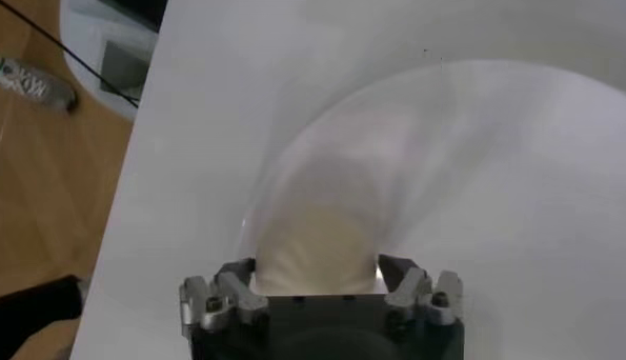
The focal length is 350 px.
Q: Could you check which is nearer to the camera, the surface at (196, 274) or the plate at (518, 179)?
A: the plate at (518, 179)
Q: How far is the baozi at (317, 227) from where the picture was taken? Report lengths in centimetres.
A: 23.5 cm
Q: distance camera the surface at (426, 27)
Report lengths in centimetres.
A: 24.8 cm
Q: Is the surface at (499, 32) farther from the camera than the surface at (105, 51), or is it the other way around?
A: the surface at (105, 51)
